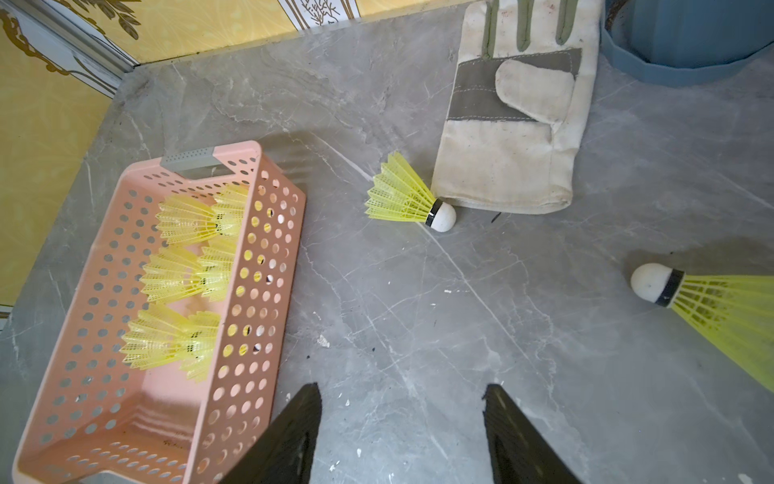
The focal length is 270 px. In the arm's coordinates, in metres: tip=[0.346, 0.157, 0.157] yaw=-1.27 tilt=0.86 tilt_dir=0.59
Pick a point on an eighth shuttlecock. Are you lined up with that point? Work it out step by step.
Eighth shuttlecock: pixel (712, 305)
Where the gripper would land if lowered vertically: (452, 371)
Offset right in the picture ≈ 0.168 m
Offset up in the picture ≈ 0.041 m
Picture right, in the arm's axes = (cos(yaw), sin(yaw)) = (cos(-1.27), sin(-1.27)) = (0.296, -0.955)
Picture up, in the arm's axes = (-sin(yaw), cos(yaw)) = (0.955, 0.296)
Move = offset right × picture right + offset up × picture up = 0.168 × (0.296, -0.955) + 0.041 × (0.955, 0.296) = (0.089, -0.148) m
Goal = tip + move = (0.346, 0.157) + (0.089, -0.148) = (0.435, 0.009) m
Length of the move = √(0.089² + (-0.148)²) = 0.173 m
Lined up (within 0.02 m)? 0.173 ≥ 0.02, so no
